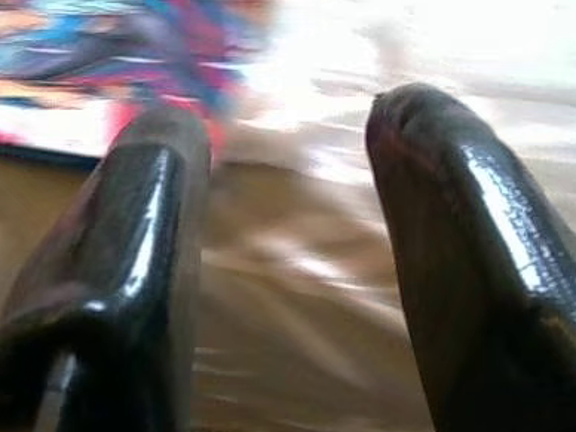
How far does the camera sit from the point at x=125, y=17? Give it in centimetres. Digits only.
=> 34.1
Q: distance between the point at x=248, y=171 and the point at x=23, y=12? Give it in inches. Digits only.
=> 7.0
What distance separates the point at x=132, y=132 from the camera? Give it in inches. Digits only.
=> 3.0
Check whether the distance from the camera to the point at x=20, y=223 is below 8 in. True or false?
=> False
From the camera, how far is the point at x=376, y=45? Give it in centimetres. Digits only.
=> 34.9
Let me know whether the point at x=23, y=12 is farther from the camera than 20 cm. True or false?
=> True
